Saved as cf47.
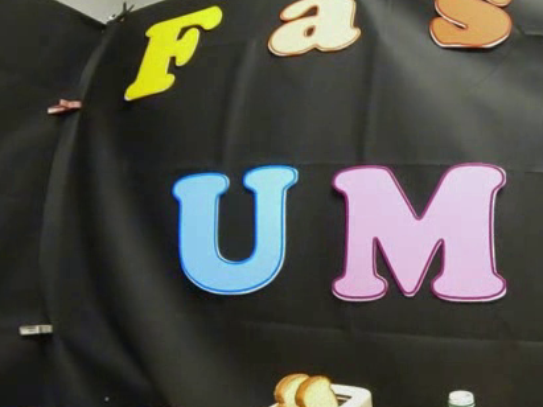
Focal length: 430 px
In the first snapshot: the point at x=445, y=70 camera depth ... 35in
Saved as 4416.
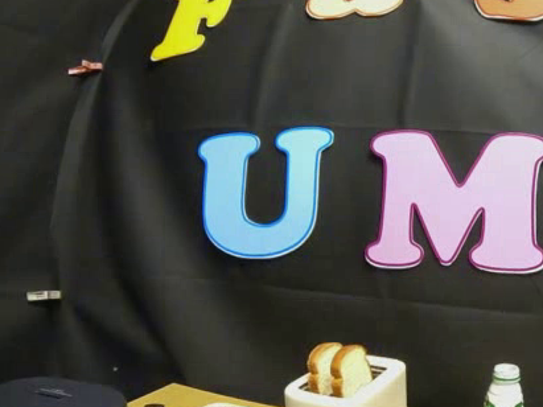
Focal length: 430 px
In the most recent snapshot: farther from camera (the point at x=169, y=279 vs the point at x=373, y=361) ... the point at x=169, y=279
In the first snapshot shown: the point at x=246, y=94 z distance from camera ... 42in
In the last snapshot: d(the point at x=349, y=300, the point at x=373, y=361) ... 8in
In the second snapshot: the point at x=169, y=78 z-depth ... 43in
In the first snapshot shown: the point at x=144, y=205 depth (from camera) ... 43in
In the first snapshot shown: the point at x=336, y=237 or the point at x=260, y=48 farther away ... the point at x=260, y=48
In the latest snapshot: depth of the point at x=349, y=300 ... 33in
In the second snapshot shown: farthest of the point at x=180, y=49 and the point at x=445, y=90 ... the point at x=180, y=49
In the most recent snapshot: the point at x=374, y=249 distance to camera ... 33in
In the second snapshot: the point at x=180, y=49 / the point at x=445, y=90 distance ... 29in
